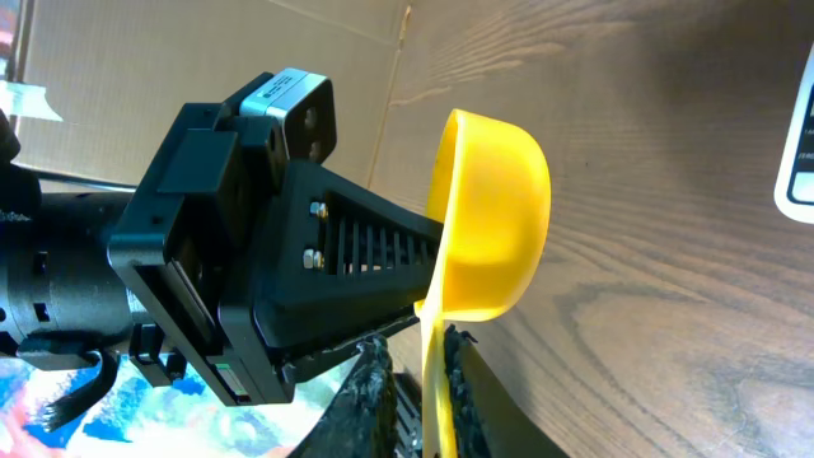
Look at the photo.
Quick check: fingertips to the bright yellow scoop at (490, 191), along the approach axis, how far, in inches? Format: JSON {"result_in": 1.2}
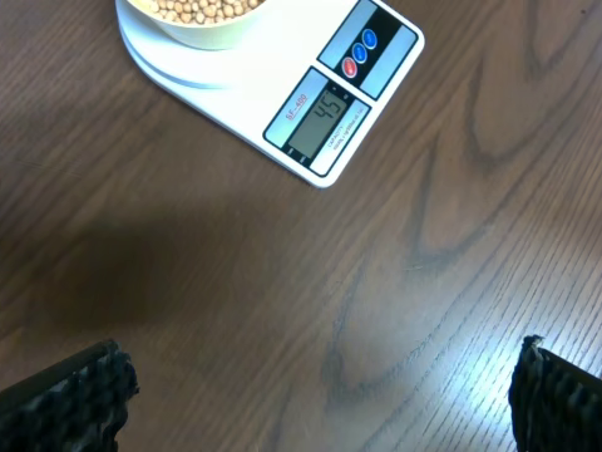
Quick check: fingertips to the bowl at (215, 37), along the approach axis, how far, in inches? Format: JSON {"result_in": 8.2}
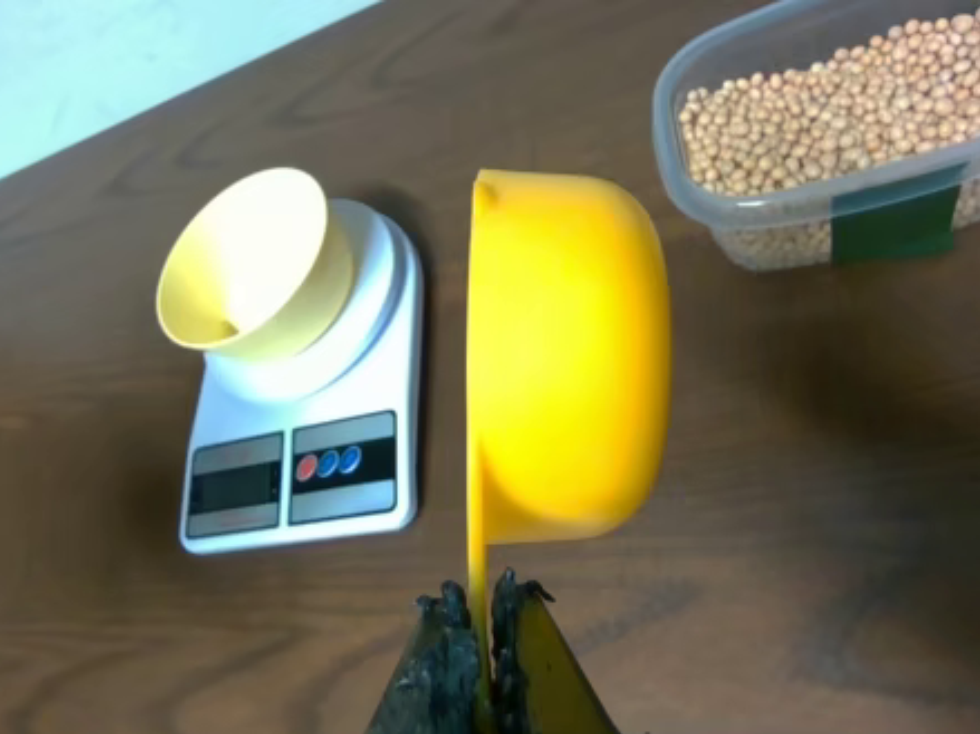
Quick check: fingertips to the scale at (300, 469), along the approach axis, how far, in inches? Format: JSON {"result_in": 10.8}
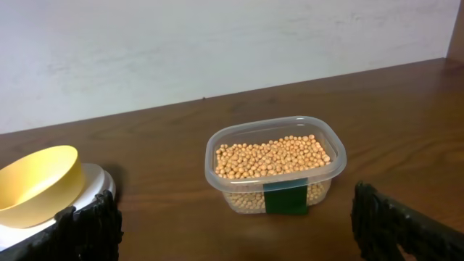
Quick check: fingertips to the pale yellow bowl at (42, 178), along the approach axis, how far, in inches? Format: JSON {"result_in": 8.1}
